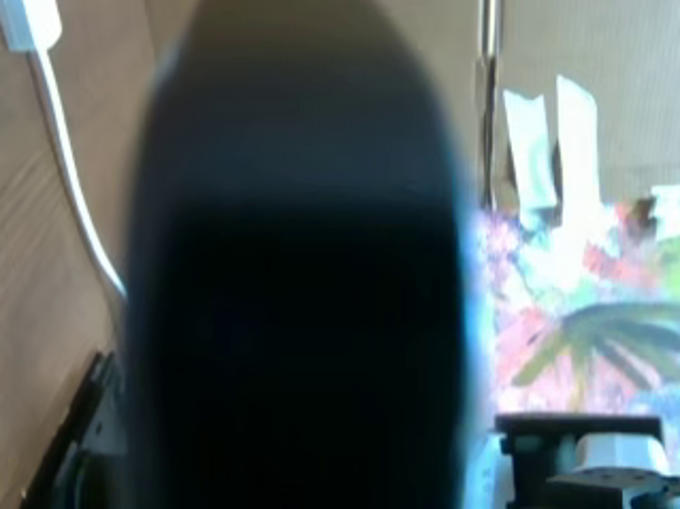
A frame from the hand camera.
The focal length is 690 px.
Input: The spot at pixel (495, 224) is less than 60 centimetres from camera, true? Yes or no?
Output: No
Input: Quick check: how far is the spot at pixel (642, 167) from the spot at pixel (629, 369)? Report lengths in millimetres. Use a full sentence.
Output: The segment joining the spot at pixel (642, 167) and the spot at pixel (629, 369) has a length of 367 millimetres.
